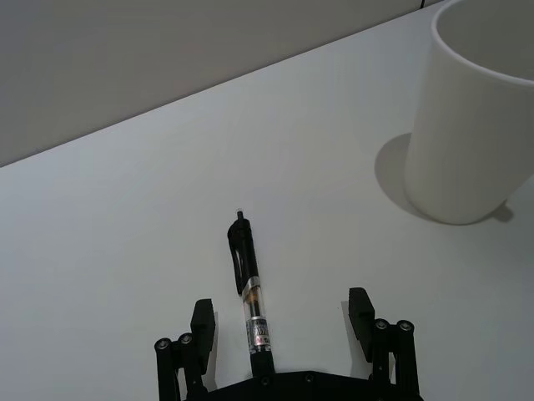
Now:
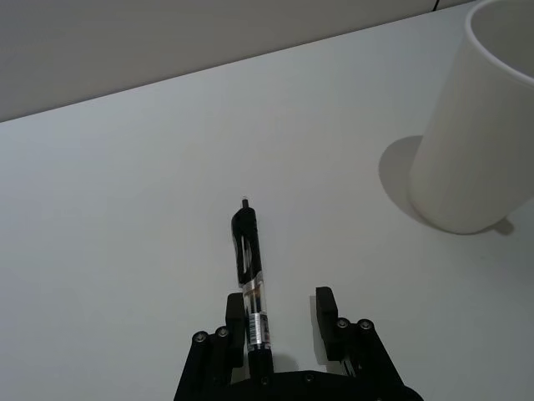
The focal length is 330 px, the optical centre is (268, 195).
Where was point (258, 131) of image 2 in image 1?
[258, 143]
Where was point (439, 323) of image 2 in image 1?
[443, 313]
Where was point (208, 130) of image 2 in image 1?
[211, 147]
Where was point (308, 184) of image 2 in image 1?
[308, 189]
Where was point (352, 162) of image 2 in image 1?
[350, 164]
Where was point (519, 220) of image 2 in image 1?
[520, 206]
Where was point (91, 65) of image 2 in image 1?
[99, 98]
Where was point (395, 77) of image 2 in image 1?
[389, 77]
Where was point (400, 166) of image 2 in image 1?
[398, 164]
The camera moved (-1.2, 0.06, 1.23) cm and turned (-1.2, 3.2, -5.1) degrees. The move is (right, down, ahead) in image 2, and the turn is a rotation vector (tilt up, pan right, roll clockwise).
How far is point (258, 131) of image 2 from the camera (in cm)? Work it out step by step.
Match in image 1: (258, 143)
Lens distortion: small
Without the rotation = (258, 143) rotated by (1.2, -3.2, 5.1) degrees = (244, 134)
Shift in x = 244 - 258 = -14 px
Pixels from centre = 244 - 268 = -24 px
Depth = (focal length · move right - pixels from centre · move ahead) / shift = (330 · (-1.2) - (-24) · 1.23) / (-14) = (-396 - (-29.52)) / (-14) = -366.48 / (-14) = 26.2 cm
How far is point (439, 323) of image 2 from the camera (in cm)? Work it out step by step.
Match in image 1: (443, 313)
Lens distortion: small
Without the rotation = (443, 313) rotated by (1.2, -3.2, 5.1) degrees = (408, 316)
Shift in x = 408 - 439 = -31 px
Pixels from centre = 408 - 268 = 140 px
Depth = (focal length · move right - pixels from centre · move ahead) / shift = (330 · (-1.2) - 140 · 1.23) / (-31) = (-396 - 172.2) / (-31) = -568.2 / (-31) = 18.3 cm
